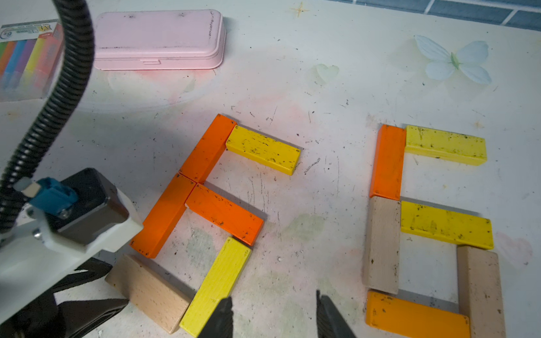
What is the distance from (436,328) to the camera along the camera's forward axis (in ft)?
0.633

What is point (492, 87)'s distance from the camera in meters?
0.314

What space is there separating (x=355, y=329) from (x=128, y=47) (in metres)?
0.441

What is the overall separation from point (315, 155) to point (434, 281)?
177 millimetres

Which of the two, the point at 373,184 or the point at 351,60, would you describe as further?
the point at 351,60

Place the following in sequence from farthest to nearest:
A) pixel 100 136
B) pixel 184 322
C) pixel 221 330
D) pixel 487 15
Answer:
pixel 487 15 > pixel 100 136 > pixel 184 322 > pixel 221 330

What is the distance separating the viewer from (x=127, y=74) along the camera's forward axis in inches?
14.06

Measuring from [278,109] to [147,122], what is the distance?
0.190 m

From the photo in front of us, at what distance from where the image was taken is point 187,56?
1.063 ft

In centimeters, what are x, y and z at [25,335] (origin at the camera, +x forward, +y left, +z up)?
(12.5, 14.6, -9.3)

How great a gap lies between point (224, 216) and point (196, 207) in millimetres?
35

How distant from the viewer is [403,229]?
9.10 inches

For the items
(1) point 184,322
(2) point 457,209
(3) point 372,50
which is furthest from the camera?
(3) point 372,50

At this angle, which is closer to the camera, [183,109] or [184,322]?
[184,322]

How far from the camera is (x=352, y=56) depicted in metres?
0.348

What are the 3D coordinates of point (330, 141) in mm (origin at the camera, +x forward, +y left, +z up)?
(290, -79, 33)

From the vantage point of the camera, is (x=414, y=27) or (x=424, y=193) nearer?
(x=424, y=193)

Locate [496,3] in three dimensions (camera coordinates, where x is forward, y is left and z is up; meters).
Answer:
(0.364, -0.359, 0.245)

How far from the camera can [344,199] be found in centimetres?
25.8

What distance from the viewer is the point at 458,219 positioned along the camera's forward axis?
0.753ft

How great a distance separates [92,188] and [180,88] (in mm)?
254

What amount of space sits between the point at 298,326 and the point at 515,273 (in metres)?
0.228

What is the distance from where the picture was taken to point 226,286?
215mm
